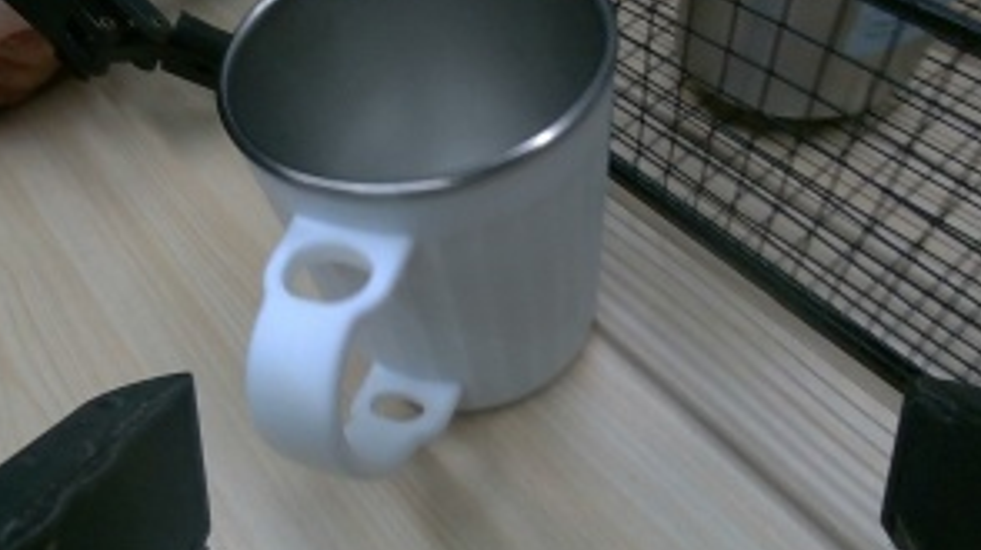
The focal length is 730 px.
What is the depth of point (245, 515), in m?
0.211
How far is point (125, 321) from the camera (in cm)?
25.6
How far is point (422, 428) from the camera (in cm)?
18.6
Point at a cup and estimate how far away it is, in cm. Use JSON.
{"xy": [418, 71], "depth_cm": 19.3}
